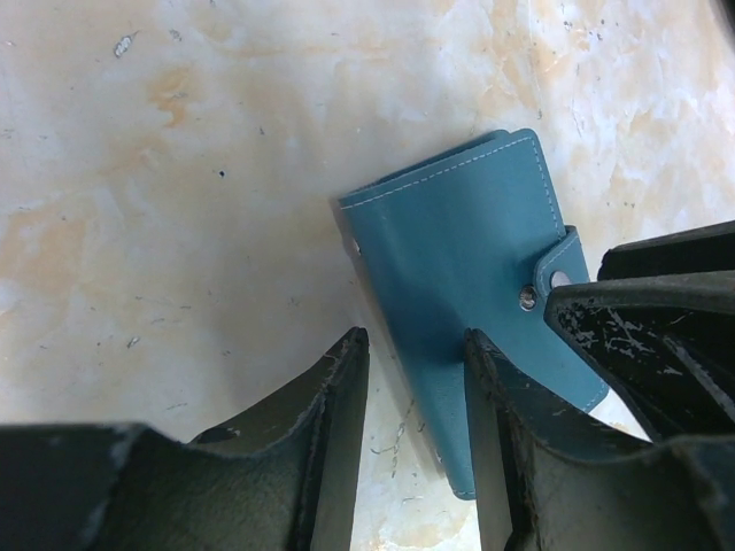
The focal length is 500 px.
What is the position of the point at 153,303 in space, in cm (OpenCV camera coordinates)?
(-5.3, 0.7, 12.9)

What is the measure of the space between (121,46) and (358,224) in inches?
2.86

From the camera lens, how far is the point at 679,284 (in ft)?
0.29

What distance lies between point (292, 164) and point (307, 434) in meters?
0.09

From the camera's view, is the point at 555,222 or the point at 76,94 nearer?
the point at 76,94

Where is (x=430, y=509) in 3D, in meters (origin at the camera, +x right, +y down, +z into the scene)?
(0.022, 0.080, 0.168)

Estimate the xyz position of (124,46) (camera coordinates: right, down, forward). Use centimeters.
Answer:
(-5.9, -5.6, 12.5)

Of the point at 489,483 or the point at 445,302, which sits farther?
the point at 445,302

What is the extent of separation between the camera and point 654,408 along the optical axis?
0.10m

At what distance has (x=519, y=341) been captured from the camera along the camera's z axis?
0.16 meters

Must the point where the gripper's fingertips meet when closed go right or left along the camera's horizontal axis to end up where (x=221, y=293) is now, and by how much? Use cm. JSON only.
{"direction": "left", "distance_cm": 5.3}

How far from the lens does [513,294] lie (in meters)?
0.16

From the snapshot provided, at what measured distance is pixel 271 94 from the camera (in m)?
0.14

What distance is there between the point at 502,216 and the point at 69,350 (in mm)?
123

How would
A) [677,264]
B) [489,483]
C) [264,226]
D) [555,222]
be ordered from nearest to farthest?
[489,483] < [677,264] < [264,226] < [555,222]

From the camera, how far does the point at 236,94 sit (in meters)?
0.14

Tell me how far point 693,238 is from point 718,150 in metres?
0.19

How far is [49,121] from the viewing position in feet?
0.39

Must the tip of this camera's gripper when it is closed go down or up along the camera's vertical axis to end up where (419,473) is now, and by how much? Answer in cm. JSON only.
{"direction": "down", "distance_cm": 4.7}

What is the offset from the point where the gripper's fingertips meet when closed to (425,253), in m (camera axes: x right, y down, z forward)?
(0.003, -0.026, -0.002)

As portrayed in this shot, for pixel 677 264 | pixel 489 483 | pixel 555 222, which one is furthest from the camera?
pixel 555 222

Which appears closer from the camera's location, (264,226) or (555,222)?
(264,226)

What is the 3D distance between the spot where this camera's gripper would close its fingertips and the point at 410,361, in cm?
0.8

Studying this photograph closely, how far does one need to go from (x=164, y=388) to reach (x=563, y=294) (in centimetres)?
10.2

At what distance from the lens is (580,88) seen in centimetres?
20.1

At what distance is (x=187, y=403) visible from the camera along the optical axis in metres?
0.13

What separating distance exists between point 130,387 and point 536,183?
0.440ft
